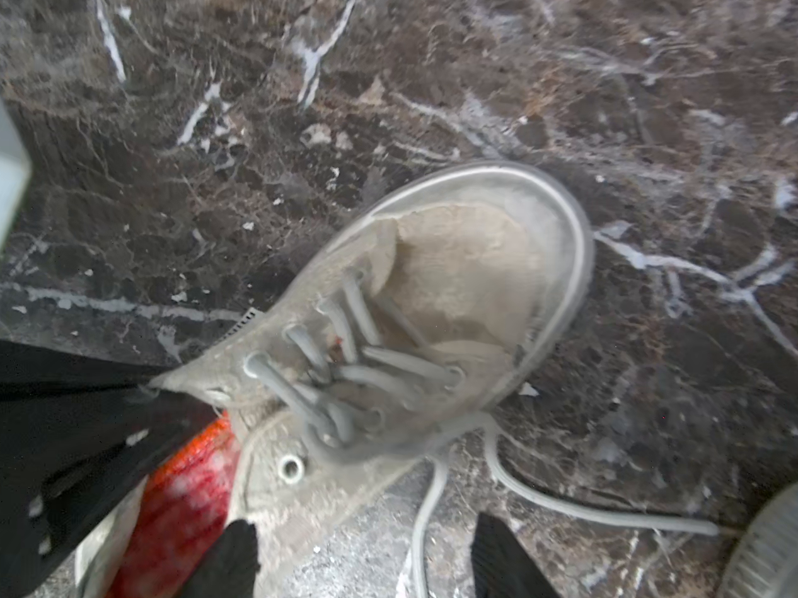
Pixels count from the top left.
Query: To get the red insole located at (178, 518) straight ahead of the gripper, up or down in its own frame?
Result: down
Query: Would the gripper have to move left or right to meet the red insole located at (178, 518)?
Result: left
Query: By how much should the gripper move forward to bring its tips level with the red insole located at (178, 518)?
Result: 0.041 metres
